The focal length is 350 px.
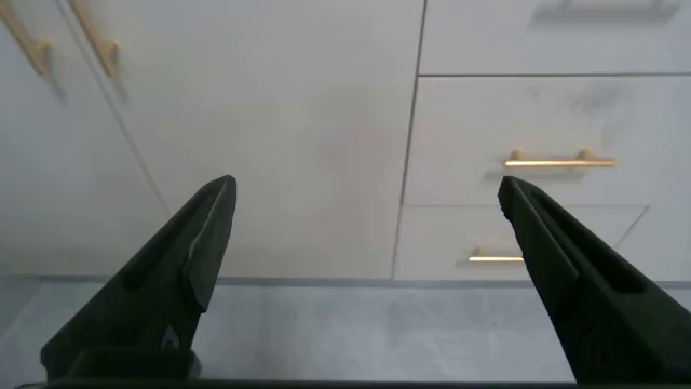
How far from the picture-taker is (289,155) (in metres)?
0.561

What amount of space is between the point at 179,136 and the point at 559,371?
2.527ft

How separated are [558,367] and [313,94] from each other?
2.147ft

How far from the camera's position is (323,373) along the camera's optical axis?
0.647 meters

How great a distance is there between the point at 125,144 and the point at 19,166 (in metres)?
0.189

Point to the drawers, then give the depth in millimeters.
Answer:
[551,139], 540 millimeters

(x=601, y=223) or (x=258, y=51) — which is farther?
(x=601, y=223)

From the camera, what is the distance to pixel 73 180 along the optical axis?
1.901ft

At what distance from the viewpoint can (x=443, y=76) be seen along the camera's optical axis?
45.3 centimetres

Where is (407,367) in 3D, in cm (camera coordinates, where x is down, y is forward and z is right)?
(31.9, 64.7, 11.7)

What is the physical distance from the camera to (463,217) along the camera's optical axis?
68.3 cm

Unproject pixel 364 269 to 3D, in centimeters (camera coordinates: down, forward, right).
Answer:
(17.5, 82.4, 4.8)

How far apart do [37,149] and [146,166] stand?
5.91 inches

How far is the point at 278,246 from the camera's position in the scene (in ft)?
2.463

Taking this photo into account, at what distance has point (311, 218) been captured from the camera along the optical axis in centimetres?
69.0

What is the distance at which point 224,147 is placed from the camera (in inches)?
21.37

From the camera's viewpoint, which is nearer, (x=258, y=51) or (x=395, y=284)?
(x=258, y=51)
